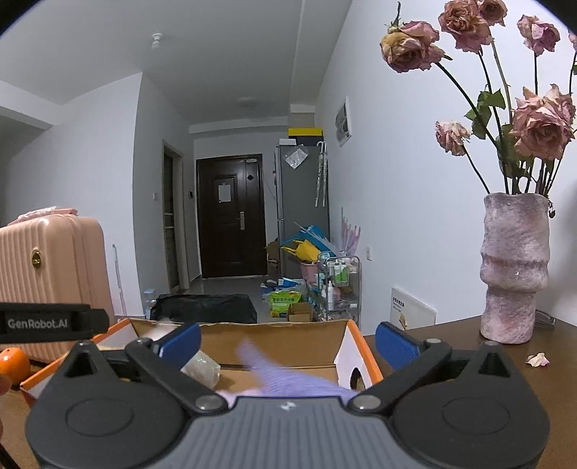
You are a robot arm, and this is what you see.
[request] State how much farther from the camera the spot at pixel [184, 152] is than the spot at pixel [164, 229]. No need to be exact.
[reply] 2 feet
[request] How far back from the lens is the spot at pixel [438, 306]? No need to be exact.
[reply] 3 feet
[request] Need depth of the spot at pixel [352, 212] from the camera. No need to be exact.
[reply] 7 feet
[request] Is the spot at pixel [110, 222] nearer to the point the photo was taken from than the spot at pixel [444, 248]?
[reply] No
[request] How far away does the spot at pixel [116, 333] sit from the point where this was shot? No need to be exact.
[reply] 1 foot
